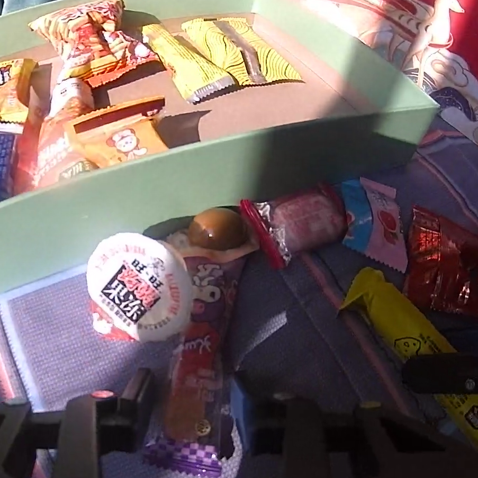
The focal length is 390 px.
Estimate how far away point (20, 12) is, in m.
0.249
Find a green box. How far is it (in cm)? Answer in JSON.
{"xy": [19, 241], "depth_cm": 15.9}
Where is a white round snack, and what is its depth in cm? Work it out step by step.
Position in the image: (139, 281)
Endpoints: (108, 315), (178, 254)
Apparent size = √((178 - 108)² + (315 - 254)²) = 93 px
True size ≈ 3.9 cm
Distance = focal length × true size / apparent size = 390 × 3.9 / 93 = 16.4 cm
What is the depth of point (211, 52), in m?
0.291
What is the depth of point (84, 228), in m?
0.172
